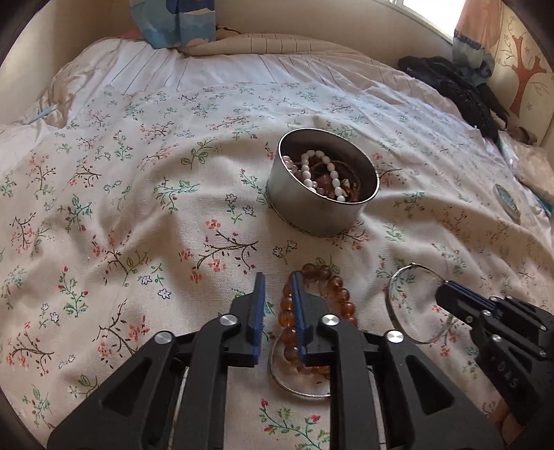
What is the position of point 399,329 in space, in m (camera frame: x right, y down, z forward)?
(0.096, 0.080, 0.130)

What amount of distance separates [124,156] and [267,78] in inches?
15.25

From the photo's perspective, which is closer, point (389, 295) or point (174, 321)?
point (174, 321)

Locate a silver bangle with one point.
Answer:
[392,304]

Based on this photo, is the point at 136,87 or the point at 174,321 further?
the point at 136,87

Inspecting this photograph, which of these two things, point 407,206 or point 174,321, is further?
point 407,206

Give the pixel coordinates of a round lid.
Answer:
[507, 203]

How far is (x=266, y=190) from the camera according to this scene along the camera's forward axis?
0.203m

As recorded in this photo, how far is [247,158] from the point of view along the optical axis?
0.713 ft

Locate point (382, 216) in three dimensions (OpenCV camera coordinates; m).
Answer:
(0.115, -0.010, 0.208)

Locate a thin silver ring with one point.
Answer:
[292,390]

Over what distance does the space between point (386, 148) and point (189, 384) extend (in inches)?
11.53

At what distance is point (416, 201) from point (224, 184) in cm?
20.6

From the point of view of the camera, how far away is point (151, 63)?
0.412 meters

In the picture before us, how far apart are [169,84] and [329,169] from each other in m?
0.456

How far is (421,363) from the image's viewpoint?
47mm

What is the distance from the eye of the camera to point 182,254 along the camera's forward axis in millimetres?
143

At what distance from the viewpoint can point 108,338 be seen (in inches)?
3.65

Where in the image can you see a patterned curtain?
(173, 20)

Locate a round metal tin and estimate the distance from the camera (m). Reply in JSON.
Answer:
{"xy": [322, 214], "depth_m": 0.165}

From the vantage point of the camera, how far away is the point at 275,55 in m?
0.544

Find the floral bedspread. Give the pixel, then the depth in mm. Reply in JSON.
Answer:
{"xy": [137, 208], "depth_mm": 170}

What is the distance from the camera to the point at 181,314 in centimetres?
12.5
